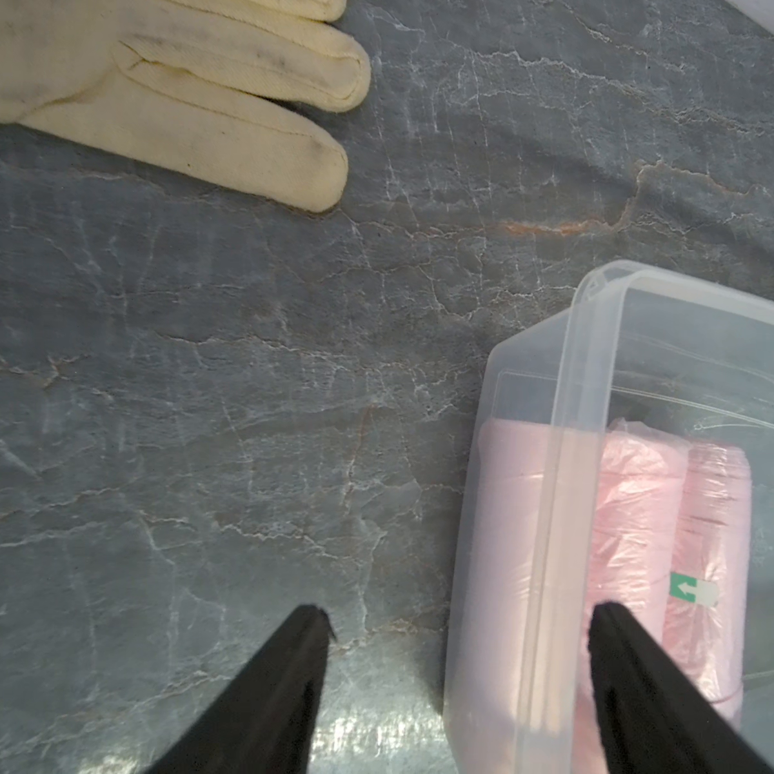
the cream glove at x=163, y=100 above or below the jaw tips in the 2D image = above
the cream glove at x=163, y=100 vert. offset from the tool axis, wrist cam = 10.2cm up
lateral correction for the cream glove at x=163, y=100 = left
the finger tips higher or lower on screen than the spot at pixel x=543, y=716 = higher
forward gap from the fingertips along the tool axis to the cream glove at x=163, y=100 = 12.0cm
